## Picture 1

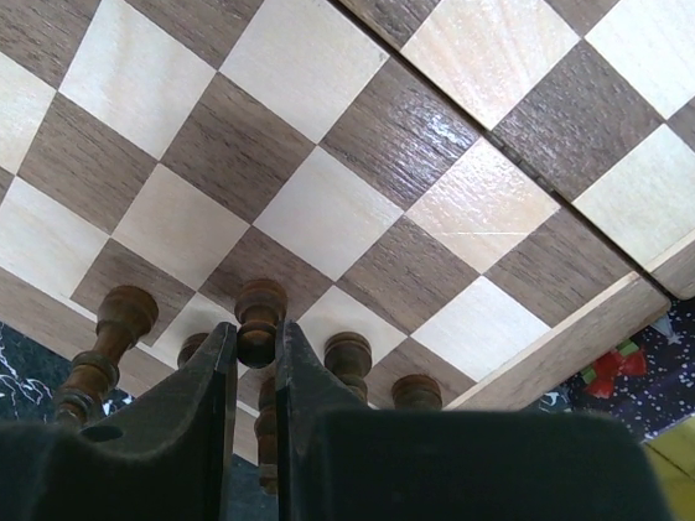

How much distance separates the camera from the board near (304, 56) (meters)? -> 0.128
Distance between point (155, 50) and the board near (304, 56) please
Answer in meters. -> 0.036
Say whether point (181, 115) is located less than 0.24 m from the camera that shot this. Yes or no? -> Yes.
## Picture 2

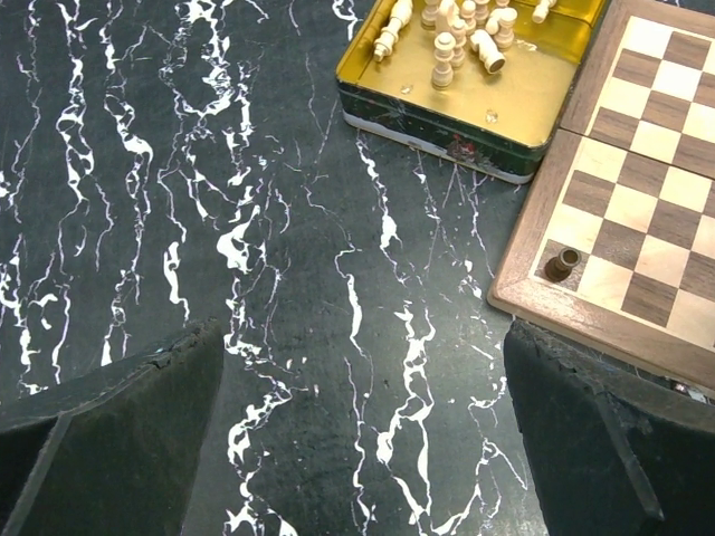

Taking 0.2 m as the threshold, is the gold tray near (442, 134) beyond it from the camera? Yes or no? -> Yes.
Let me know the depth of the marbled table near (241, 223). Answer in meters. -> 0.401
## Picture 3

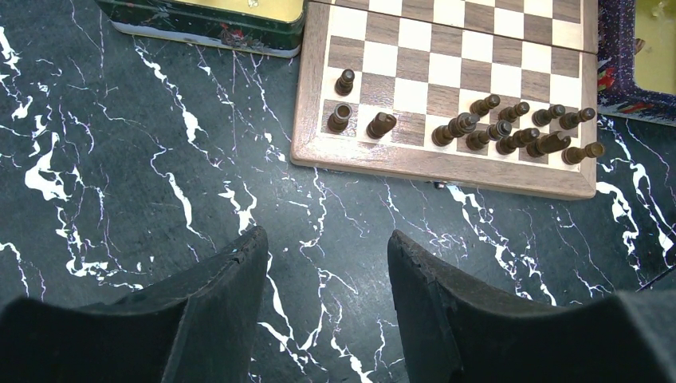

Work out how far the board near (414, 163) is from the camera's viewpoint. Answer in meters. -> 0.301
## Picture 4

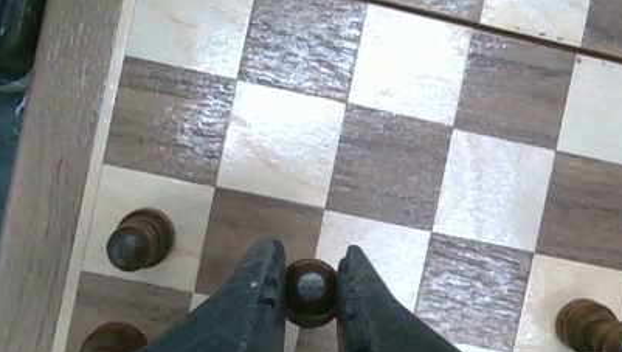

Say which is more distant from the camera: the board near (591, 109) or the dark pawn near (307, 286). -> board
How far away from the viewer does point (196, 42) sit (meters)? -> 0.182
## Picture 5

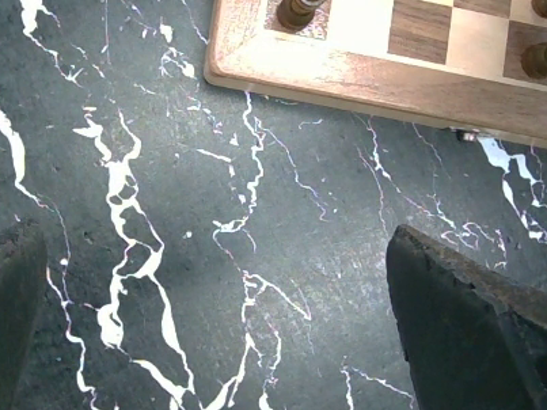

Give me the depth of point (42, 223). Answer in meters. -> 0.274
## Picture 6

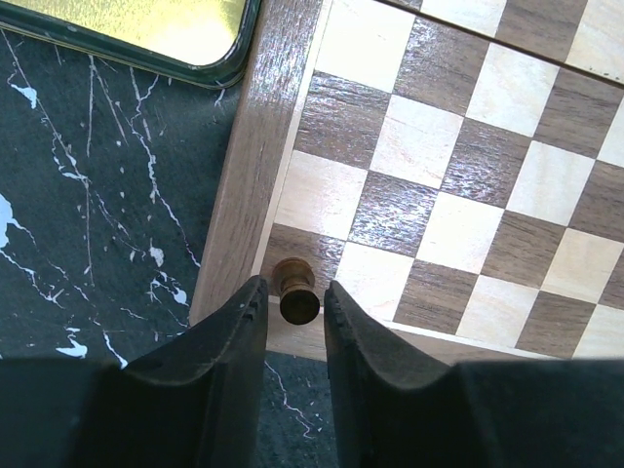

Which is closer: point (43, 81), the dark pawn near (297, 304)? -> dark pawn near (297, 304)
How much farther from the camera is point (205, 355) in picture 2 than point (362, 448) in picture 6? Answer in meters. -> 0.070
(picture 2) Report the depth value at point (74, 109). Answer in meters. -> 0.455
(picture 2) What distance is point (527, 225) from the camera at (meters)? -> 0.345
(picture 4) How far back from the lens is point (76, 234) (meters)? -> 0.181
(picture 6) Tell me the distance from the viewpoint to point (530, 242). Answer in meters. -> 0.182
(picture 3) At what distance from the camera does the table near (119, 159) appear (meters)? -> 0.292
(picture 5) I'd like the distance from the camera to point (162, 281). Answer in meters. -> 0.286
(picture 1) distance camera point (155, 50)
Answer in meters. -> 0.126
